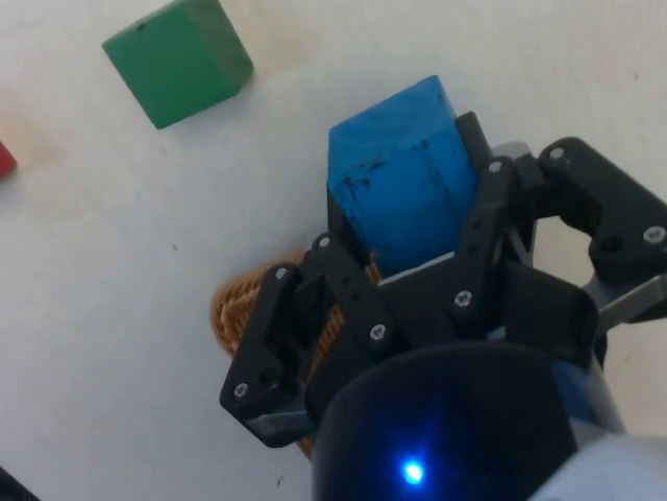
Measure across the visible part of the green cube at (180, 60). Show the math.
Physical size ~ 6.6 cm
Endpoints: (129, 89), (235, 31)
Apparent size = sqrt((235 - 129)**2 + (89 - 31)**2) = 121 px
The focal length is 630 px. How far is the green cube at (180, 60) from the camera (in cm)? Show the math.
Distance from the camera = focal length * physical size / apparent size = 630 * 6.6 / 121 = 34.4 cm
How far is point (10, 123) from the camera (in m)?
0.40
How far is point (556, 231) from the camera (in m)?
0.41
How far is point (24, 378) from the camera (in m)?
0.52
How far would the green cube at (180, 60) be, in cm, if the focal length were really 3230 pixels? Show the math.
Distance from the camera = focal length * physical size / apparent size = 3230 * 6.6 / 121 = 176.2 cm
